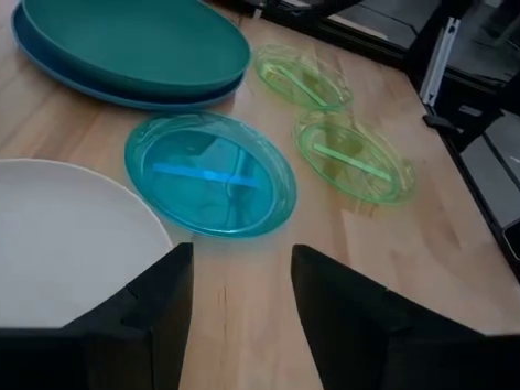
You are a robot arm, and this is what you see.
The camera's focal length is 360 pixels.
Prompt: What left/right and up/down correction puts the large teal plate at (162, 49) dead ahead of the jaws?
(A) left by 7.7 centimetres, then down by 8.3 centimetres (B) left by 7.7 centimetres, then up by 8.3 centimetres (C) right by 7.7 centimetres, then up by 8.3 centimetres (D) right by 7.7 centimetres, then down by 8.3 centimetres
Response: B

Prompt: How far laterally do the gripper fingers have to travel to be aligned with the blue plate at (210, 174)?
Response: left by 1.5 centimetres

Prompt: Please report the left/right offset of the white plate at (6, 242) from the gripper.
(A) left by 14.2 centimetres (B) right by 14.2 centimetres
Response: A

Prompt: how far ahead of the gripper tips is the white plate at (6, 242) along its axis
(A) 10.3 centimetres (B) 15.9 centimetres
Response: A

Prompt: how far in front of the tool tip is the blue plate at (210, 174), along the approach
(A) 98.1 centimetres (B) 46.4 centimetres (C) 207.3 centimetres (D) 22.0 centimetres
Response: D

Prompt: What is the projected distance from the fingertips to the large teal plate at (162, 49) along the approach direction?
(A) 65.0 centimetres (B) 38.6 centimetres
Response: B

